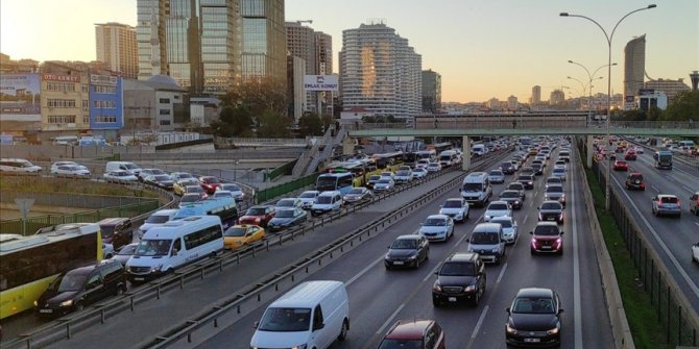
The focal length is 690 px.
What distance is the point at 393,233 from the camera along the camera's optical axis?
35.1m

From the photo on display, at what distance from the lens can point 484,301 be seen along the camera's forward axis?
20.4 m

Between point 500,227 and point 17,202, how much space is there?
17917 millimetres

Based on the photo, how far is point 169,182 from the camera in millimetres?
57125

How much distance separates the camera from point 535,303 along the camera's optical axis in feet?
53.6

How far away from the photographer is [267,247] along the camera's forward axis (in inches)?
1172

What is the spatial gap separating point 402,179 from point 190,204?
114 feet

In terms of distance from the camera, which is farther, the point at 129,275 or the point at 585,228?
the point at 585,228

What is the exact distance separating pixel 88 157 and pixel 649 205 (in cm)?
5685

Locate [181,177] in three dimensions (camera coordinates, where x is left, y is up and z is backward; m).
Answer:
(14.43, -0.27, -58.91)

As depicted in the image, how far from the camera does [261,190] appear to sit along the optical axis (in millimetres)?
53781

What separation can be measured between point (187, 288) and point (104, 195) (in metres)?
32.5

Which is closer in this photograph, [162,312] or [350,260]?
[162,312]

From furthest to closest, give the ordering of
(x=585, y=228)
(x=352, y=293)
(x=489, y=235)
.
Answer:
(x=585, y=228) > (x=489, y=235) > (x=352, y=293)

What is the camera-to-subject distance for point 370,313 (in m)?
19.5

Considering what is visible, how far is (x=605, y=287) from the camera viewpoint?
21047mm

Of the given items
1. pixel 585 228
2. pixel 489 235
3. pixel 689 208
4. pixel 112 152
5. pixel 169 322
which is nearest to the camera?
pixel 169 322

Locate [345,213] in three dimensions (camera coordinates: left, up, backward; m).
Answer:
(0.22, -2.35, -41.84)

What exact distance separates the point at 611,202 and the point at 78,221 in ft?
101

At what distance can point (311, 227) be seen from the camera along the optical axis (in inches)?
1410

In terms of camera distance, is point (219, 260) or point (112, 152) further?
point (112, 152)

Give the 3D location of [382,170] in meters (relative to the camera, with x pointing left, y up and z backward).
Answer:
(-3.45, 0.44, -72.12)

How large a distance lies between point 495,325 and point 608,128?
33.8 meters
